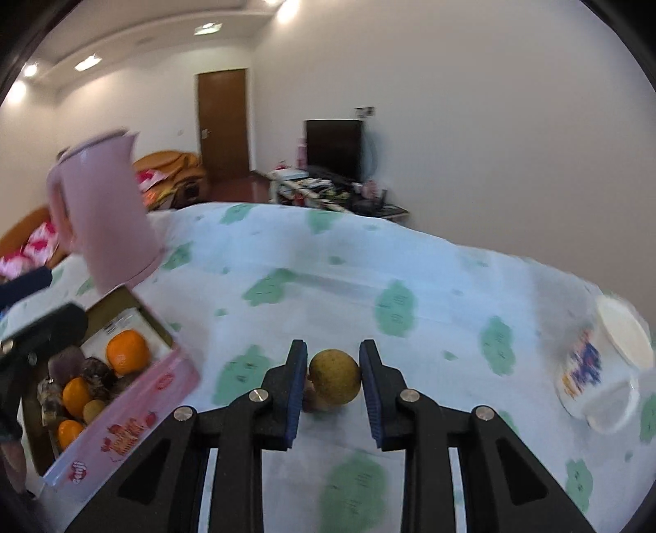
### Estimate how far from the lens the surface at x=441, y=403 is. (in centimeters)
Roughly 17.4 cm

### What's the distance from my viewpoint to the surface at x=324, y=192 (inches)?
Roughly 65.1 in

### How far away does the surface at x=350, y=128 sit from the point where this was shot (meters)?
Roughly 1.462 m

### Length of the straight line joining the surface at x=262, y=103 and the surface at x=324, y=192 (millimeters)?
Roughly 2506 mm

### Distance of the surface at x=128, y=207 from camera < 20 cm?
No

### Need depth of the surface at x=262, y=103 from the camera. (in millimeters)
Roughly 2871 mm

